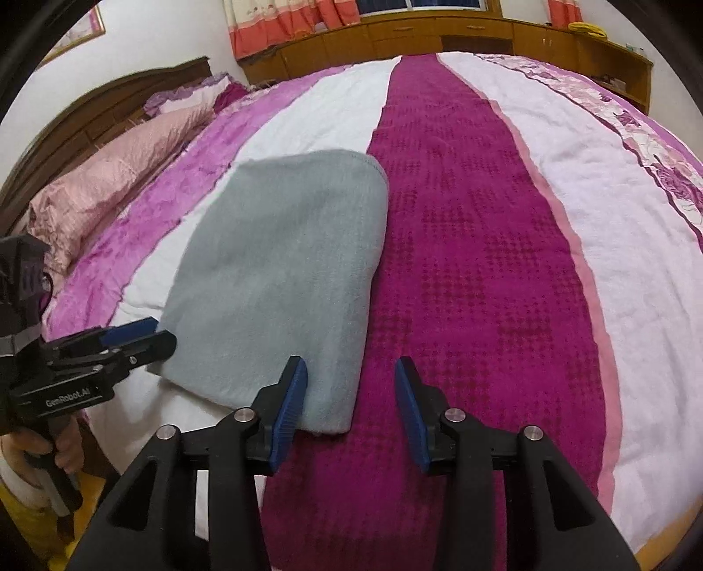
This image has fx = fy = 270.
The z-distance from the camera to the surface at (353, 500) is 9.9 cm.
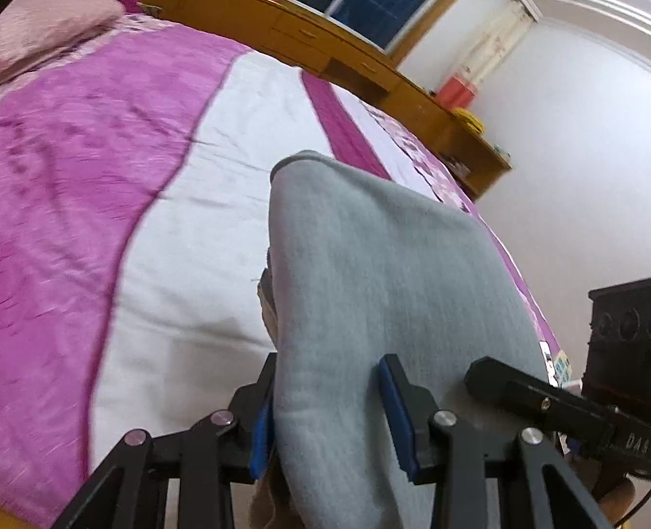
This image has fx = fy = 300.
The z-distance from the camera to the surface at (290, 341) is 9.4 cm.
